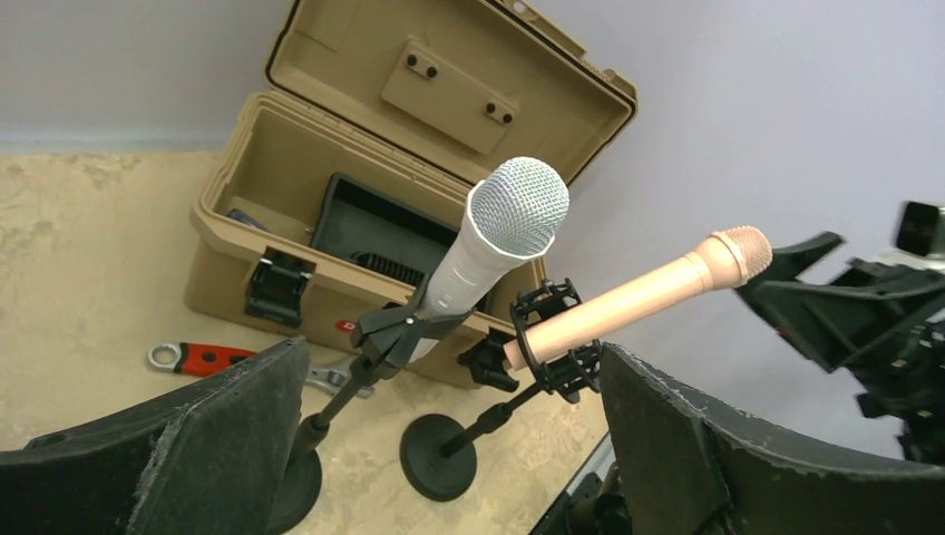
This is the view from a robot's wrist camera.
The distance between the lens and the white microphone seen at 516,203 is 220 mm.
The left/right displacement of the white microphone seen at 516,203 relative to the tool tip is 25 mm to the right.
